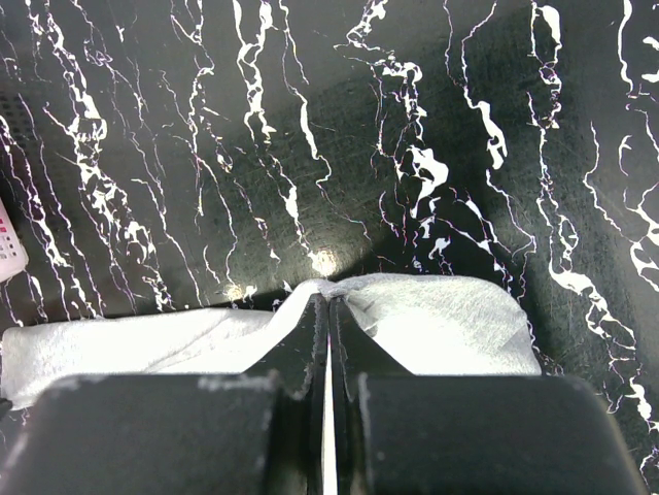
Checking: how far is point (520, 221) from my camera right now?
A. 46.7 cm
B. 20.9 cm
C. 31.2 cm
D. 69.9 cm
C
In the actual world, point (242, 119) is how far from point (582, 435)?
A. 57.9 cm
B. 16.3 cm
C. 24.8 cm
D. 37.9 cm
D
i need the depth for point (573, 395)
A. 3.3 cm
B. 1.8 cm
A
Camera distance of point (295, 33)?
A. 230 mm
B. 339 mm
B
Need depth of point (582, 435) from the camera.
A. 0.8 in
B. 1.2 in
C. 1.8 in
B
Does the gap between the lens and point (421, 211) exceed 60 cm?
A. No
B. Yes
A
